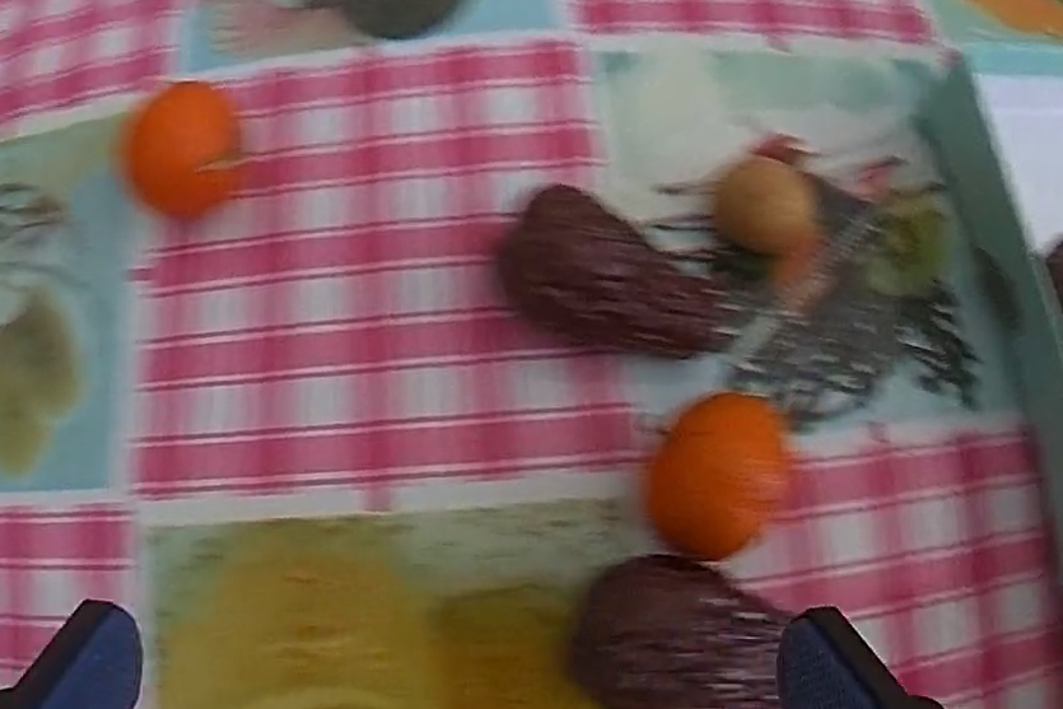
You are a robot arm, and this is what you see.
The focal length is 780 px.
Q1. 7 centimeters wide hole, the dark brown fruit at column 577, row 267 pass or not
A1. Yes

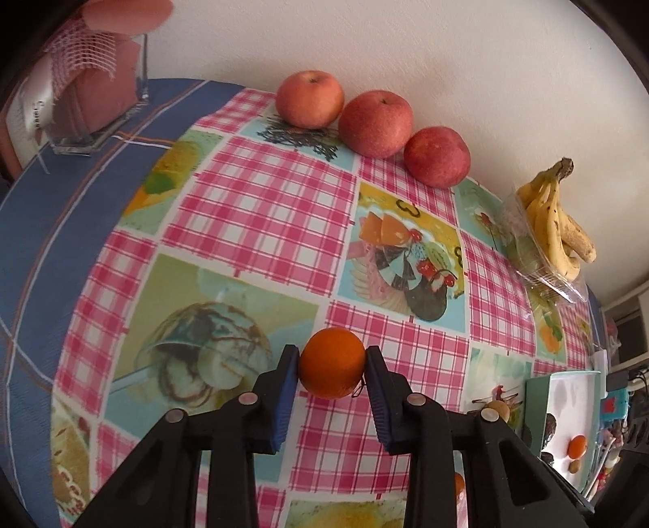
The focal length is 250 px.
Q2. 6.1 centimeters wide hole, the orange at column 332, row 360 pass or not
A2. Yes

